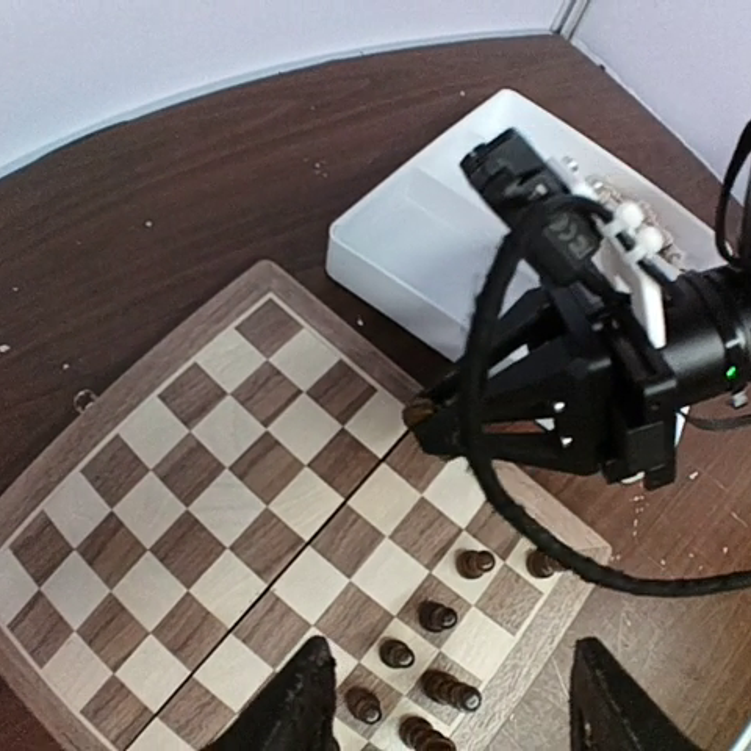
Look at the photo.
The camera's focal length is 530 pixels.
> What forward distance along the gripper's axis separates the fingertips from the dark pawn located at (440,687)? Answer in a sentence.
Along the gripper's pointing direction, the dark pawn located at (440,687) lies ahead of the fingertips by 8.9 cm.
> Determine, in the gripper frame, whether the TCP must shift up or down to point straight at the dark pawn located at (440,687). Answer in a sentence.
To aim directly at the dark pawn located at (440,687), the end effector must shift, in its own frame, down.
